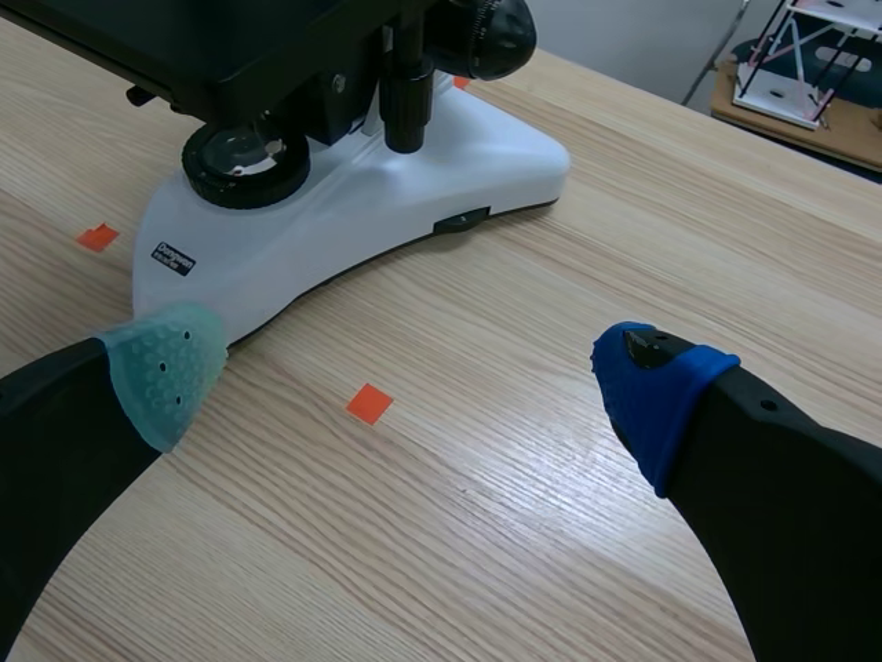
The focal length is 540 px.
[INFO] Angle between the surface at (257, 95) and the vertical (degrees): 6
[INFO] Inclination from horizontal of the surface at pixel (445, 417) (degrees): 0
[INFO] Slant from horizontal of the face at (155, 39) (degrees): 4
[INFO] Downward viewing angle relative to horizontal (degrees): 58
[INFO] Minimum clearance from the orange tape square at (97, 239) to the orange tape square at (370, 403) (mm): 194
